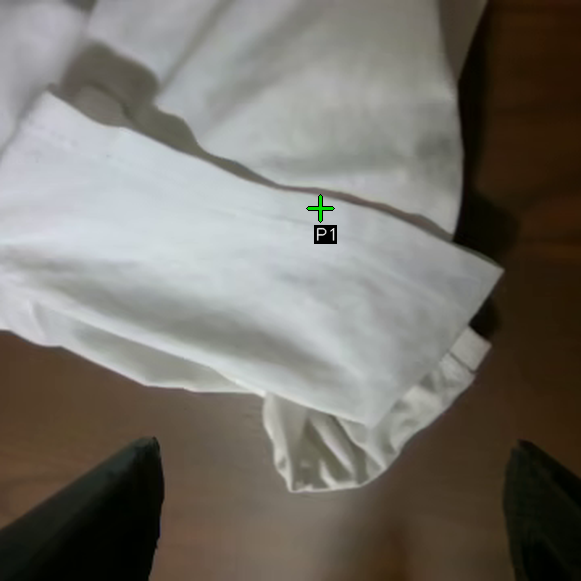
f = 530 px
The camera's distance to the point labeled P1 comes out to 198 millimeters.
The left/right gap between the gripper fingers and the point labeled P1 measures 6 millimeters to the left.
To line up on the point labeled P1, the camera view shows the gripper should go up.
